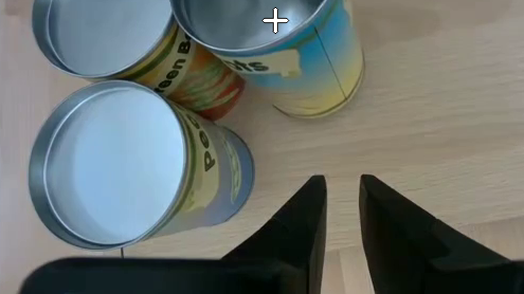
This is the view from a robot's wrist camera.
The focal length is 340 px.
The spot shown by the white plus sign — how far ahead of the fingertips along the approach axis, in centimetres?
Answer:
That'd be 4.3 centimetres.
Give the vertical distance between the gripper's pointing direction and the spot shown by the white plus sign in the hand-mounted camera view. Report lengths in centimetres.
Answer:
Should be 4.9 centimetres up.
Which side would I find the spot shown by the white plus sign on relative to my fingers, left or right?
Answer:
Easy: left.
